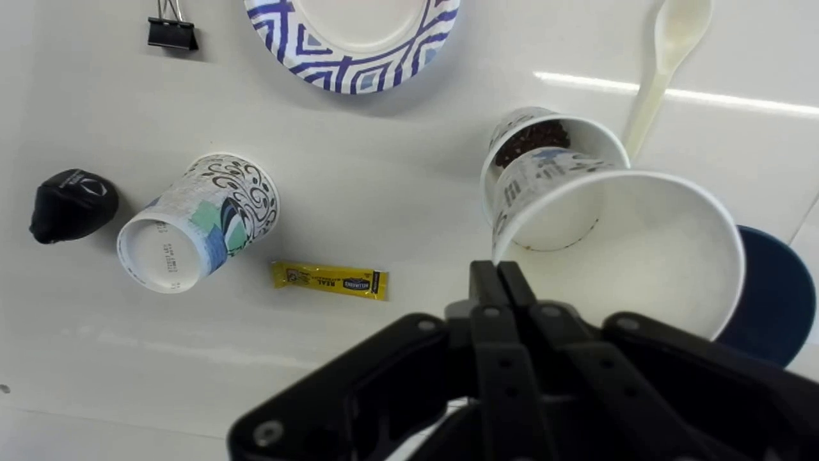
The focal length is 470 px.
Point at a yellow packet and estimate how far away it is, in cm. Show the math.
Location: (345, 280)
Endpoints: (272, 273), (386, 286)
Size in pixels = √((386 − 272)² + (286 − 273)²) = 115 px
Physical size ≈ 11.1 cm
Depth = focal length × physical size / size in pixels = 470 × 11.1 / 115 = 45.4 cm
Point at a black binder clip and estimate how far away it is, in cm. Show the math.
Location: (171, 32)
Endpoints: (149, 24), (193, 25)
Size in pixels = √((193 − 149)² + (25 − 24)²) = 44 px
Physical size ≈ 3.4 cm
Depth = focal length × physical size / size in pixels = 470 × 3.4 / 44 = 36.3 cm
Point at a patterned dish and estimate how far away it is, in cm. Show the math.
Location: (348, 68)
Endpoints: (266, 47), (440, 47)
Size in pixels = 440 − 266 = 174 px
Physical size ≈ 12.2 cm
Depth = focal length × physical size / size in pixels = 470 × 12.2 / 174 = 33.0 cm
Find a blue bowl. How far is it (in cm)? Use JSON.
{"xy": [769, 325], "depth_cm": 38.2}
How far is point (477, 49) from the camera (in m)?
0.354
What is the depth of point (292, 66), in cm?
33.5
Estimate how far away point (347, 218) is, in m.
0.424
